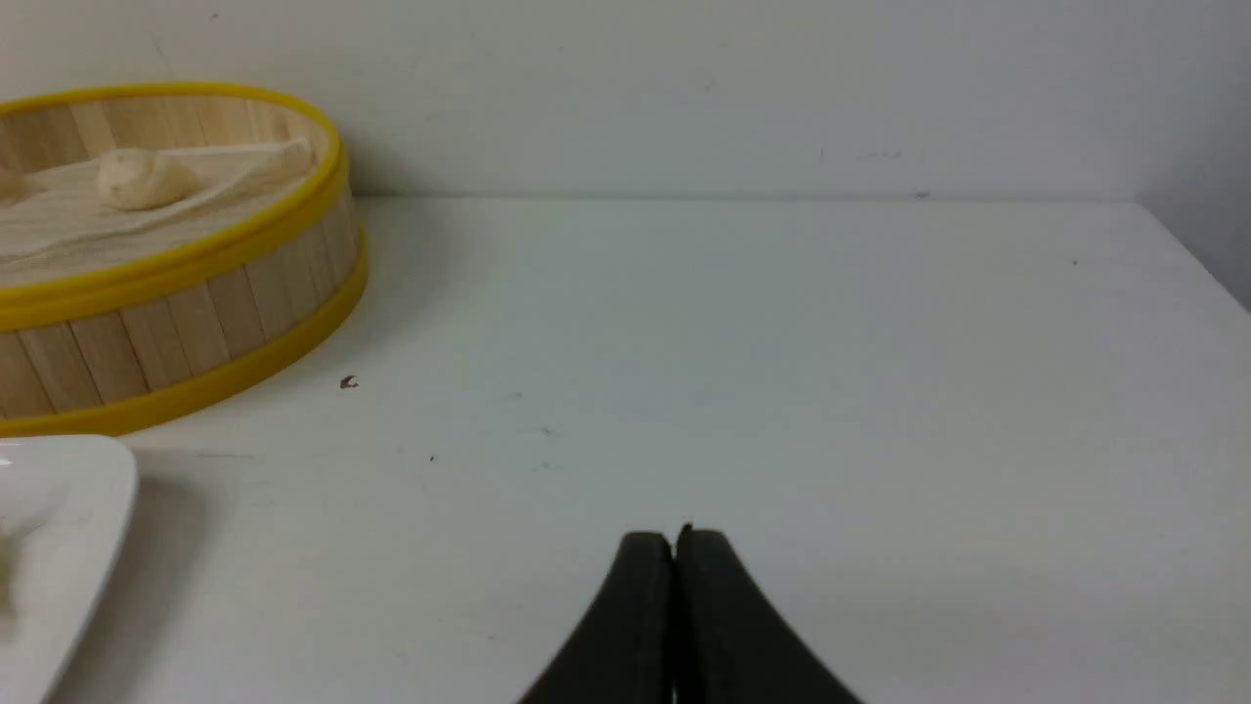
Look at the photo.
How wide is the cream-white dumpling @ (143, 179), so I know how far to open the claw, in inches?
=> 1.3 in.
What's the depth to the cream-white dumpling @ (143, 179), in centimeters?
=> 50.1 cm.
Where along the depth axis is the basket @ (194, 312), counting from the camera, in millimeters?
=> 382 mm.
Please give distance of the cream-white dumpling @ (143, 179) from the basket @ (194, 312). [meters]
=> 0.169 m.
